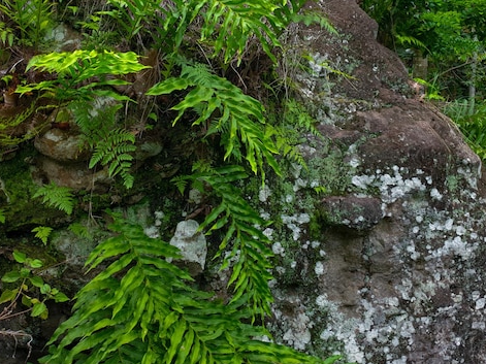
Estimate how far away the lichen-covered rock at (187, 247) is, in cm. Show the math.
Opposite edges: (183, 220), (196, 276)
Real size ~ 28.0 cm
Apparent size = sqrt((196 - 183)**2 + (276 - 220)**2) = 57 px
Focal length ~ 440 px
Distance from the camera = focal length * real size / apparent size = 440 * 28.0 / 57 = 216.1 cm
